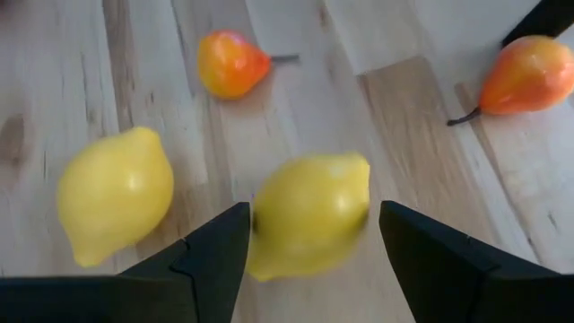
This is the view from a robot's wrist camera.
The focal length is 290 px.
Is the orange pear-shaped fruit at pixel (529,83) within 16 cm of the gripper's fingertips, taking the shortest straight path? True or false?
True
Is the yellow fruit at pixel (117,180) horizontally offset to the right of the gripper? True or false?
False
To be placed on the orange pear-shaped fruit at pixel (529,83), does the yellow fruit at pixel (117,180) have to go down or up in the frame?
Up
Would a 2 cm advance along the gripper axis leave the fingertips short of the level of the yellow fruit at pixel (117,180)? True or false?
False
